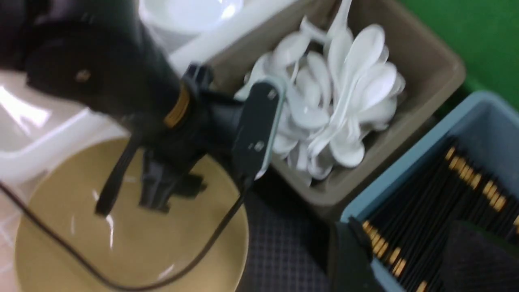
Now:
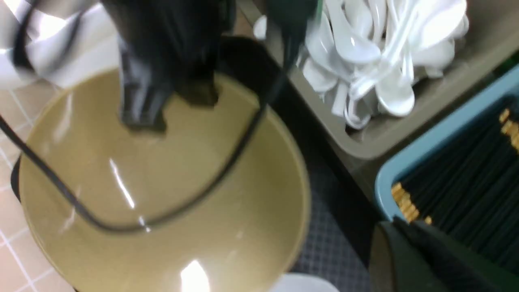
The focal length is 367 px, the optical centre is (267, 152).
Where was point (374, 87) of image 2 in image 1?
[328, 145]
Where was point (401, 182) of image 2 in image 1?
[368, 219]
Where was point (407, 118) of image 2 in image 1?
[359, 166]
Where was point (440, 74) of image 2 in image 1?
[385, 127]
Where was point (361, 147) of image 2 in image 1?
[324, 196]
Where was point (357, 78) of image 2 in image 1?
[313, 139]
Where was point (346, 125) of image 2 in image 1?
[312, 178]
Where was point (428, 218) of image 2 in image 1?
[397, 249]
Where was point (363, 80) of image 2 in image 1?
[318, 140]
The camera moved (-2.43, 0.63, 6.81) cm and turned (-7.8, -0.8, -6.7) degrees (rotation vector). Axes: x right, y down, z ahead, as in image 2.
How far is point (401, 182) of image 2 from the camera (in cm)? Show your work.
In image 1: (368, 219)
Lens distortion: small
Corrected for the turn = (368, 219) rotated by (7.8, 0.8, 6.7) degrees = (366, 180)
Disparity in x = 366 - 401 = -35 px
Pixels from centre = 366 - 267 = 99 px
Depth = (focal length * move right - pixels from centre * move ahead) / disparity = (367 * (-2.43) - 99 * 6.81) / (-35) = (-891.81 - 674.19) / (-35) = -1566 / (-35) = 44.7 cm
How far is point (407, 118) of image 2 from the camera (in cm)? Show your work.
In image 1: (359, 166)
Lens distortion: small
Corrected for the turn = (359, 166) rotated by (7.8, 0.8, 6.7) degrees = (365, 127)
Disparity in x = 365 - 407 = -42 px
Pixels from centre = 365 - 267 = 98 px
Depth = (focal length * move right - pixels from centre * move ahead) / disparity = (367 * (-2.43) - 98 * 6.81) / (-42) = (-891.81 - 667.38) / (-42) = -1559.19 / (-42) = 37.1 cm
